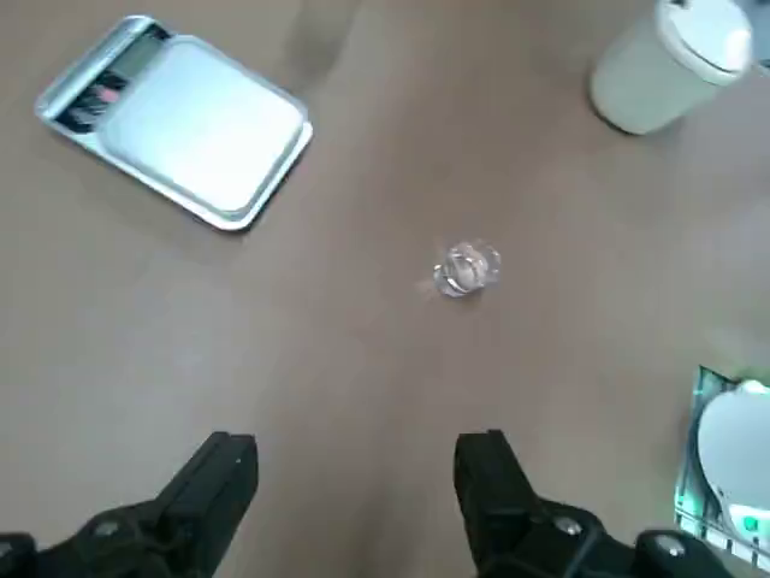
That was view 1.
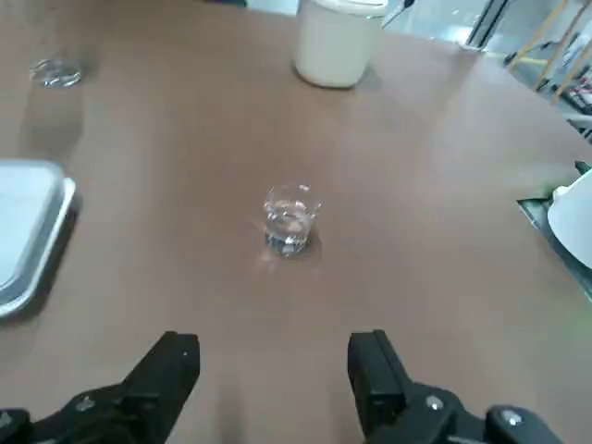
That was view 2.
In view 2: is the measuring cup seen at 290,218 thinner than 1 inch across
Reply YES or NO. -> NO.
